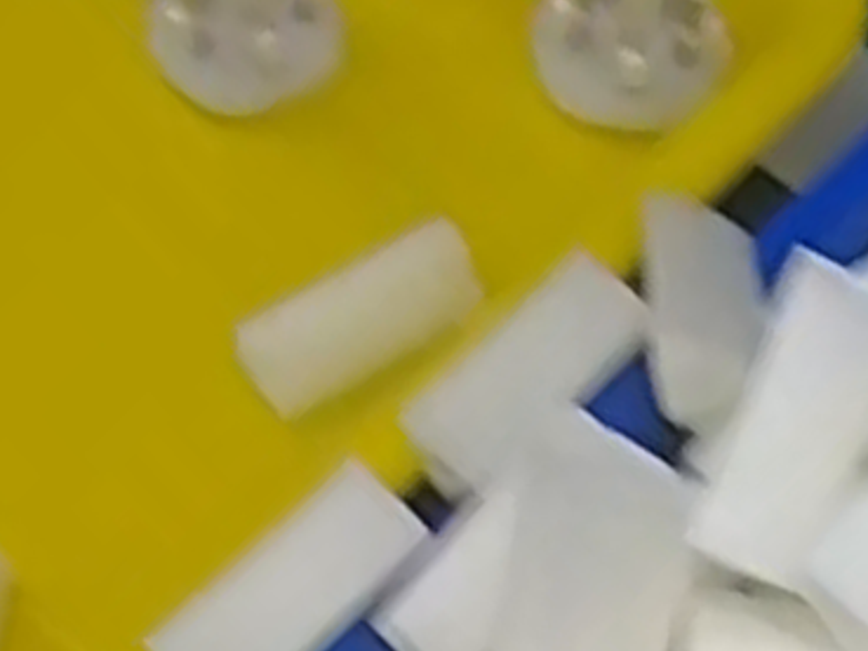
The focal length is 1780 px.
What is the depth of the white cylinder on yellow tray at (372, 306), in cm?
33.2
